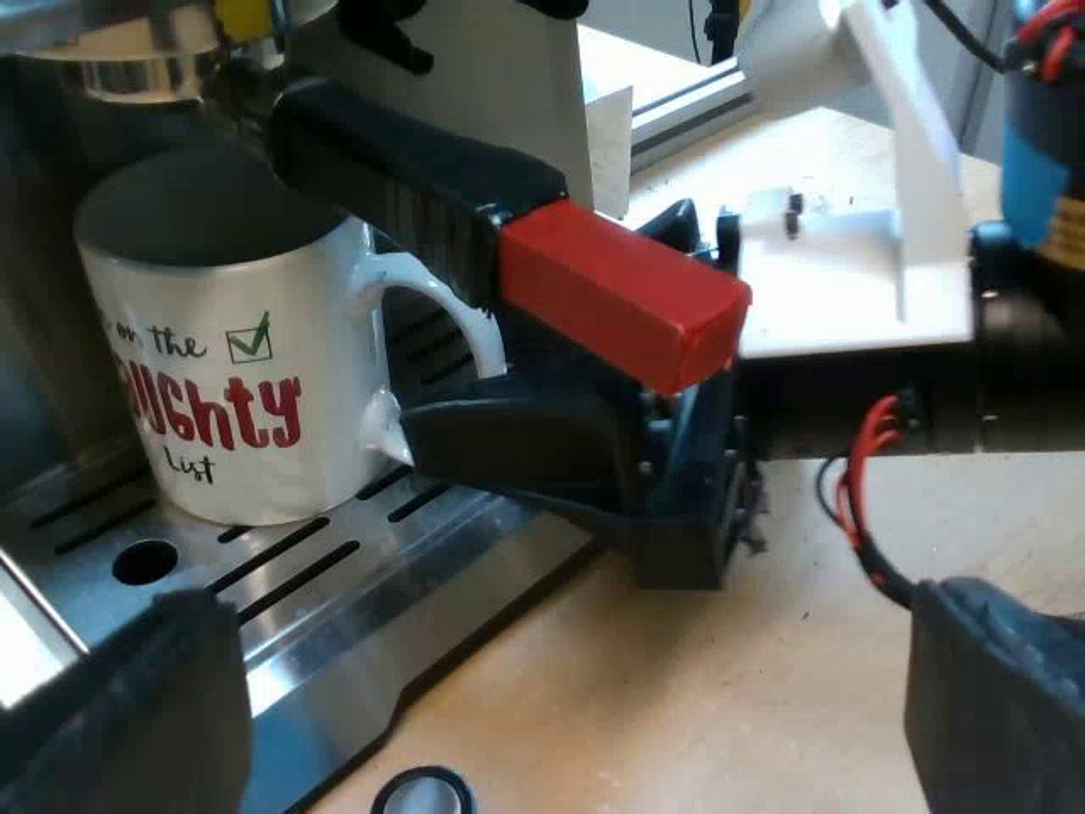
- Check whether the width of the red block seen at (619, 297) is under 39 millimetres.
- Yes.
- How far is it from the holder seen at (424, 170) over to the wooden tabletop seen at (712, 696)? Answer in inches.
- It's about 8.4 inches.
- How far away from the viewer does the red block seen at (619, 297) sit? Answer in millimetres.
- Close to 178 millimetres.
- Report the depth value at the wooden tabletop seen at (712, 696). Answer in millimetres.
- I'd estimate 345 millimetres.
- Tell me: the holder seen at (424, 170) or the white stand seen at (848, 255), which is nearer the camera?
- The holder.
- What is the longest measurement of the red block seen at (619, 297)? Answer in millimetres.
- I'd put the red block seen at (619, 297) at 49 millimetres.
